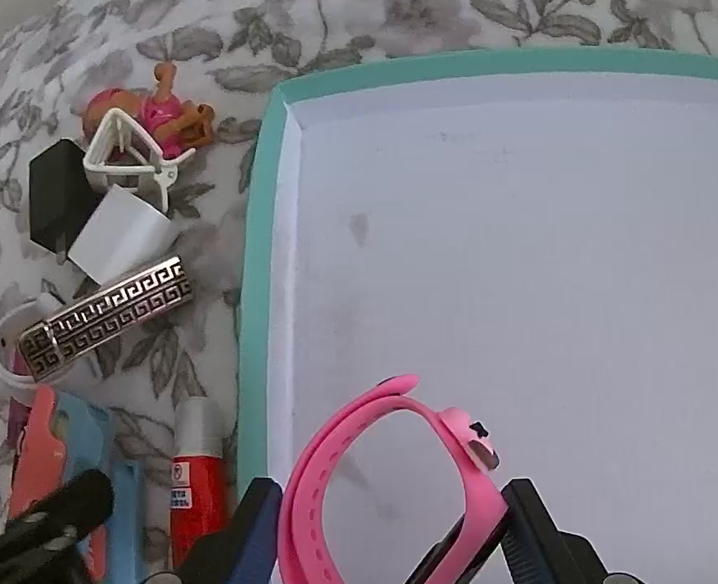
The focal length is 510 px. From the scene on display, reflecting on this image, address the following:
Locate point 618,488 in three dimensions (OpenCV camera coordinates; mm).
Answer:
(87, 64, 143)

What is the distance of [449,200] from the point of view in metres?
0.197

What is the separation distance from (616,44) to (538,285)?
15.1 centimetres

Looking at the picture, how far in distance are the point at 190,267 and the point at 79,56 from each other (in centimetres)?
26.2

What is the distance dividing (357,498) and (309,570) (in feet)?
0.205

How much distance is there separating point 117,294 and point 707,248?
0.237 metres

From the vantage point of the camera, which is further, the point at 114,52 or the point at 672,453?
the point at 114,52

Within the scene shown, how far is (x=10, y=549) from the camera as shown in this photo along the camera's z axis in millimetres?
95

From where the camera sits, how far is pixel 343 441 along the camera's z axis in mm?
114

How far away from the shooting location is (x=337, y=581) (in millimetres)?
104

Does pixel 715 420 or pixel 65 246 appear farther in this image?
pixel 65 246

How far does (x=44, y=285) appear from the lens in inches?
9.54

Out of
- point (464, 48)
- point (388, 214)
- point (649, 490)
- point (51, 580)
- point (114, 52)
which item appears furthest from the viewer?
point (114, 52)

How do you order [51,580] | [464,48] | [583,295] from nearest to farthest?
[51,580] < [583,295] < [464,48]

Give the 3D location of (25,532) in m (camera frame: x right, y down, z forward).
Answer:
(-0.093, 0.061, 0.104)

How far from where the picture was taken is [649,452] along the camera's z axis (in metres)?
0.145

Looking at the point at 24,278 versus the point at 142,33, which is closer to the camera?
the point at 24,278

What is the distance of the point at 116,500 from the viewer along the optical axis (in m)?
0.168

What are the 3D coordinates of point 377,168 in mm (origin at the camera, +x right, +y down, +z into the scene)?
(7, -53, 211)

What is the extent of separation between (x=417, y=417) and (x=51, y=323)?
147 millimetres

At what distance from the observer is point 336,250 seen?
0.658 feet

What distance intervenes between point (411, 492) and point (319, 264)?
0.094 m

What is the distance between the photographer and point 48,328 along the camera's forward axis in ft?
0.569
